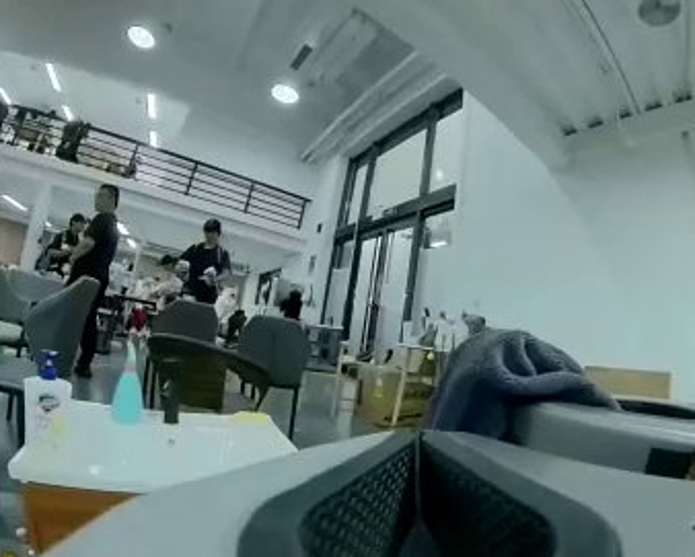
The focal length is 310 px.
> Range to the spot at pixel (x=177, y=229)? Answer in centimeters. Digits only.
576.2
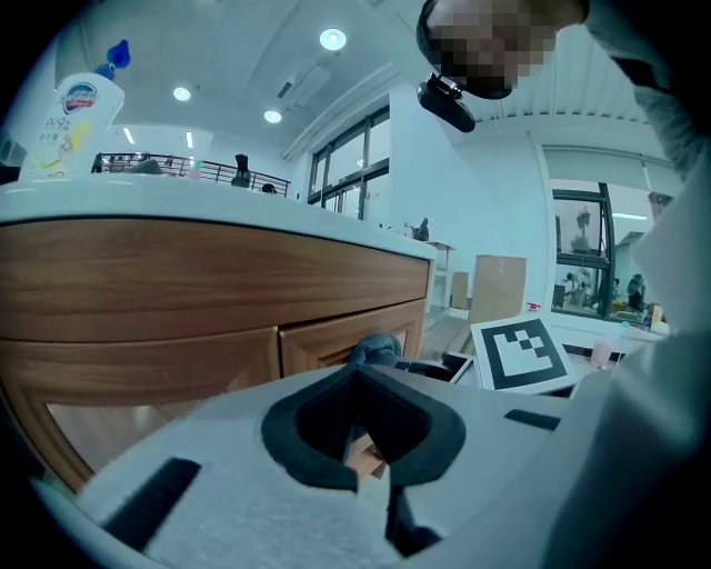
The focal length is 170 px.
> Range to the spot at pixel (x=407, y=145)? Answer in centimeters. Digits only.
244.0
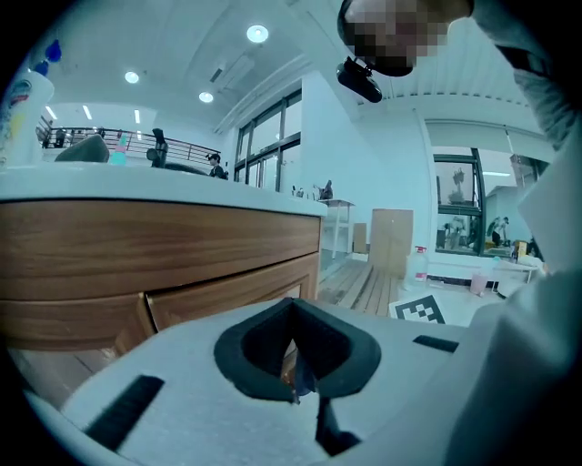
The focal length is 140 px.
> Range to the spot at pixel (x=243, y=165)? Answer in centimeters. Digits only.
463.3
